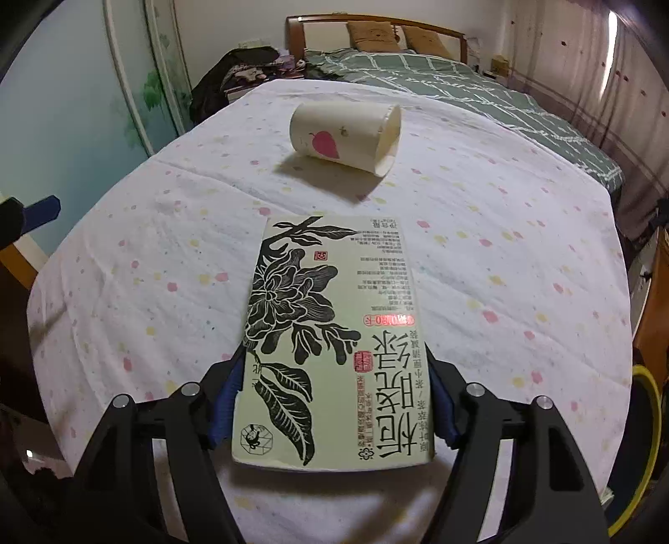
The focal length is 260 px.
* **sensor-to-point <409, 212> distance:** 18 centimeters.
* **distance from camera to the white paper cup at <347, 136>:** 18 centimeters.
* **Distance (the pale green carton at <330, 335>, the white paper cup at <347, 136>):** 15 centimeters.
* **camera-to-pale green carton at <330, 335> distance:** 9 centimeters.
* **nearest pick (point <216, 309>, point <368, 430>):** Point <368, 430>.
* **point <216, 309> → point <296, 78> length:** 201 centimeters.
